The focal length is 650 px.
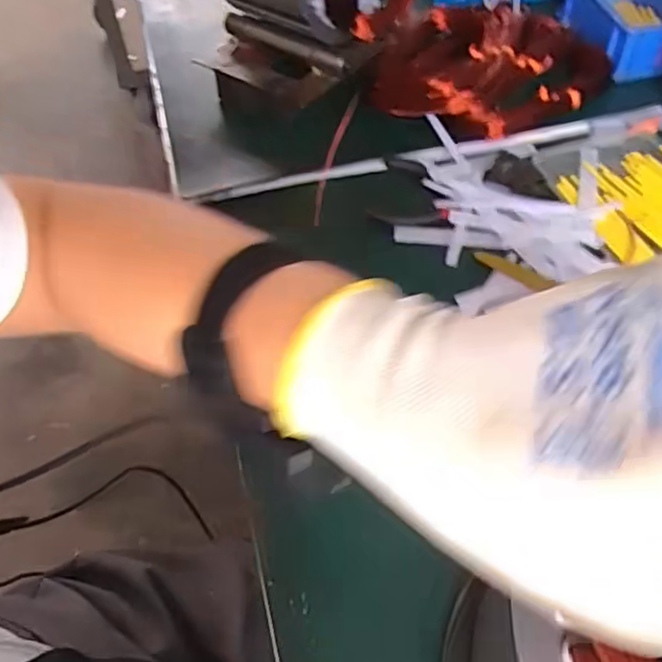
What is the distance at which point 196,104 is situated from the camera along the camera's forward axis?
623mm

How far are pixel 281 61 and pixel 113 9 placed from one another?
1341 mm

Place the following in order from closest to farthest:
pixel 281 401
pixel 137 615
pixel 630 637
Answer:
pixel 630 637
pixel 281 401
pixel 137 615

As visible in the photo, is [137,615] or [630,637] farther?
[137,615]

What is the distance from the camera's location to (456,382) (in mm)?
173

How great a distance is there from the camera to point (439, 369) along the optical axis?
17.9 centimetres

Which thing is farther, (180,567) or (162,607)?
(180,567)

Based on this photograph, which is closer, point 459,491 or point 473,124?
point 459,491

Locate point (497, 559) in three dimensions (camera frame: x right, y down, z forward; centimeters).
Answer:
(4.3, 5.9, 16.9)

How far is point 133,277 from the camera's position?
261mm

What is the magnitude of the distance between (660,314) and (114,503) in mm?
1179

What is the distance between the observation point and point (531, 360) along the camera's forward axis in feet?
0.536

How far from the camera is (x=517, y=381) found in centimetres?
16.2

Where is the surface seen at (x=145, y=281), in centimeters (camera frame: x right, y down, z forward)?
(-7.3, -2.0, 25.8)

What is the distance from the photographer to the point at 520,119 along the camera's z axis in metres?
0.575

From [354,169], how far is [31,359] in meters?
1.075

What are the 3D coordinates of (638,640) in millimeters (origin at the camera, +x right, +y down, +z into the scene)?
(73, 73, 155)

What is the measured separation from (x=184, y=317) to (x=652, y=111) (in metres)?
0.523

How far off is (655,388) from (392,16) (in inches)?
21.00

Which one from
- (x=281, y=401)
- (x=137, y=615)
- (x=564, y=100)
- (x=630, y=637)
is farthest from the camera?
(x=564, y=100)

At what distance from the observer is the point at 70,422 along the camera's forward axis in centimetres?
130.0

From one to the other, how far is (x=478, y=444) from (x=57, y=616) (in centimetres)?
43.9

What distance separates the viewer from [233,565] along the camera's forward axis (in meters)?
0.582
